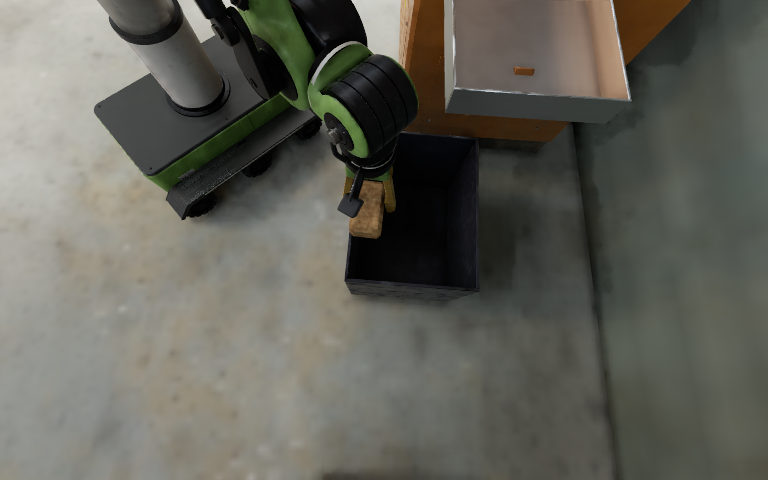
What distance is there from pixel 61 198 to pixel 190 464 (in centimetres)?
103.1

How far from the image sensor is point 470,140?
36.25 inches

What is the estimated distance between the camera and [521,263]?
3.874ft

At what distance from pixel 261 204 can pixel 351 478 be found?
37.59 inches

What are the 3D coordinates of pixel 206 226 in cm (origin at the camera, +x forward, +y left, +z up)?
(115.9, 64.2, 4.9)

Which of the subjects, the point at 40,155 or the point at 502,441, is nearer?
the point at 502,441

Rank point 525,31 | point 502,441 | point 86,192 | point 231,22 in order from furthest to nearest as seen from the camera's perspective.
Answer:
point 86,192
point 502,441
point 525,31
point 231,22

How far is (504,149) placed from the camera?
1296 mm

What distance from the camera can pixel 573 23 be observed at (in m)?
0.517

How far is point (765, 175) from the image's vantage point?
2.203 ft

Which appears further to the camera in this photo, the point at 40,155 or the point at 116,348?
the point at 40,155

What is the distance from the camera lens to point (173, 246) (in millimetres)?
1135

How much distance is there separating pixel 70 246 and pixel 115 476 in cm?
75.9

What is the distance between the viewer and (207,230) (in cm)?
115.5

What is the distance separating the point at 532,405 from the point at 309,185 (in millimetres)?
1092

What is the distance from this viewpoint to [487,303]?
3.728 feet

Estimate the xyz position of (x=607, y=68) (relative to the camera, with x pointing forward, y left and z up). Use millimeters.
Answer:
(471, -328, 252)

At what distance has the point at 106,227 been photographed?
1.140 metres

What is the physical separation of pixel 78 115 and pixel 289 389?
4.363 feet

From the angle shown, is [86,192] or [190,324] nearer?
[190,324]

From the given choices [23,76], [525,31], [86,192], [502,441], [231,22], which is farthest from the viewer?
[23,76]

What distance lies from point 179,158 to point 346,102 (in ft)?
2.994

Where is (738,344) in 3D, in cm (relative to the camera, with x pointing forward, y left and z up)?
(70.4, -77.9, -23.0)
